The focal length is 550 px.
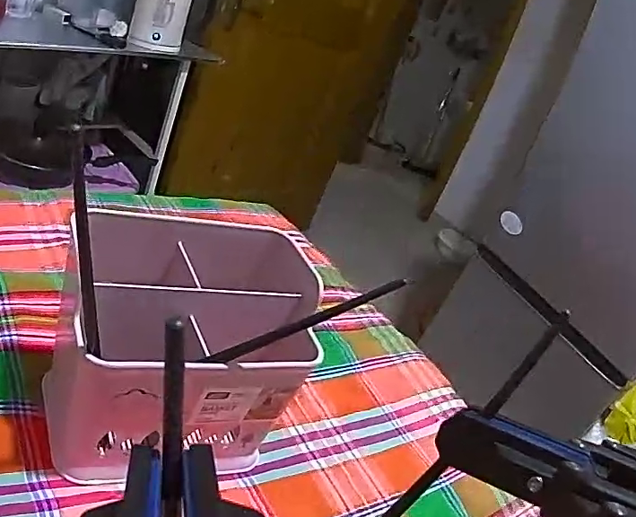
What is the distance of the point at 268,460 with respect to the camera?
38.4 cm

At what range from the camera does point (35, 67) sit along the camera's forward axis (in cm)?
142.4

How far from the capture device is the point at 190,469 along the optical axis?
0.335 feet

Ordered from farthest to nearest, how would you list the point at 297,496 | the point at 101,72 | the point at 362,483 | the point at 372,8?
the point at 372,8
the point at 101,72
the point at 362,483
the point at 297,496

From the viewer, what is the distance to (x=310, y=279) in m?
0.351

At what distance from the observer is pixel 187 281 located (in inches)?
12.98

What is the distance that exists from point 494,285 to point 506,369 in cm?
19.4

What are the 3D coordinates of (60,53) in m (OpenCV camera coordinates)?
(-0.727, -0.636, 1.437)

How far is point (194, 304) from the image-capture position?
1.029ft

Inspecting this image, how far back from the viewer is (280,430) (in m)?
0.413

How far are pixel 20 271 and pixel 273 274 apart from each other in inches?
9.07

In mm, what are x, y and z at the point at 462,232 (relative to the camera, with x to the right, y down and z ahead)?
(864, -161, 3200)

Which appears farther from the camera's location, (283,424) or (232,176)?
(232,176)

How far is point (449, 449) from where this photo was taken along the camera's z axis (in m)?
0.177

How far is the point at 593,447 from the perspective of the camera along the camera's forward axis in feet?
0.600

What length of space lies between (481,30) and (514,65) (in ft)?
3.507

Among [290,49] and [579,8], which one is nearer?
[290,49]

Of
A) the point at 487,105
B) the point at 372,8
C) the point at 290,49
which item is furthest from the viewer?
the point at 487,105

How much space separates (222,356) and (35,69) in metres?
1.512

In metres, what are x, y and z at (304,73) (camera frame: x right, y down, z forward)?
(-0.023, -0.655, 1.888)

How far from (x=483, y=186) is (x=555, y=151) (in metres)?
1.985

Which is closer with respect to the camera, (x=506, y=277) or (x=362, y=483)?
(x=362, y=483)

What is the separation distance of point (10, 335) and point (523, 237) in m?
1.126
